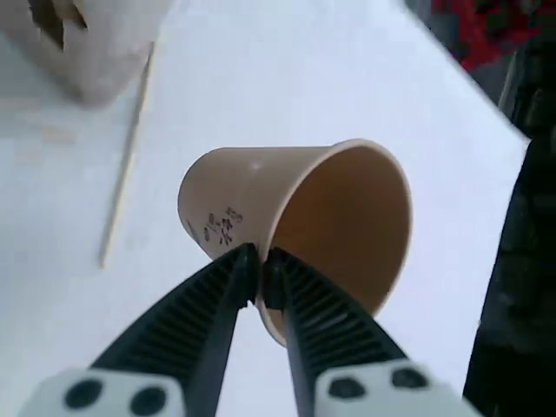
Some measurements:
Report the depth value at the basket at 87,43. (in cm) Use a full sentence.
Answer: Measured from the camera, the basket at 87,43 is 22.0 cm away.
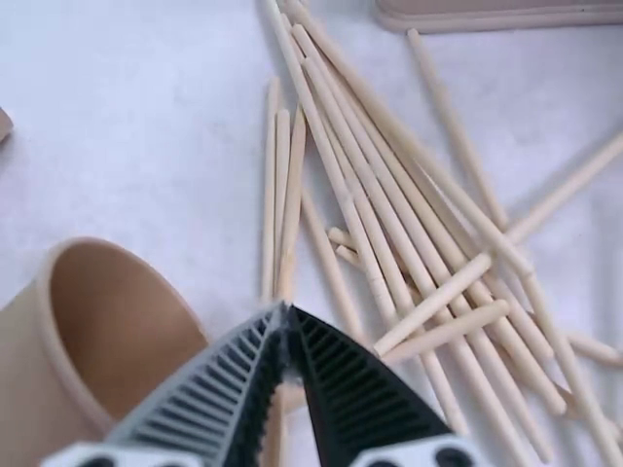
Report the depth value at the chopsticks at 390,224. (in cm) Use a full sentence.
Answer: Measured from the camera, the chopsticks at 390,224 is 15.9 cm away.
